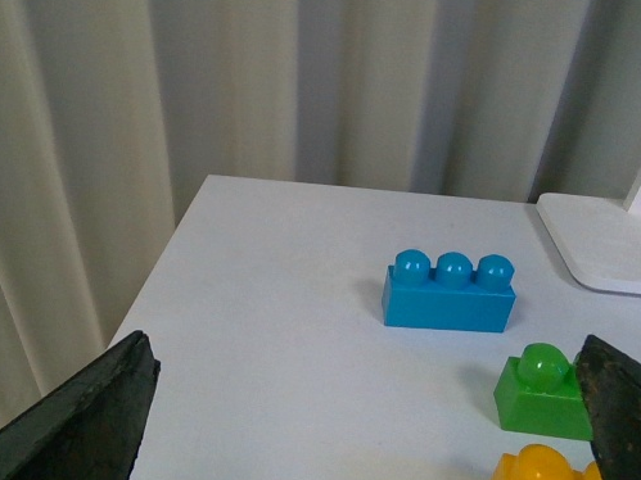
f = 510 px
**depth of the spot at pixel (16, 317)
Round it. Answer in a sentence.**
The spot at pixel (16, 317) sits about 92 cm away.

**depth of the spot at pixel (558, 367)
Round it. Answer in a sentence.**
The spot at pixel (558, 367) sits about 30 cm away.

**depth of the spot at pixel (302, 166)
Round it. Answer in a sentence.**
The spot at pixel (302, 166) sits about 70 cm away.

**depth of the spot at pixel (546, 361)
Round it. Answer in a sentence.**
The spot at pixel (546, 361) sits about 30 cm away.

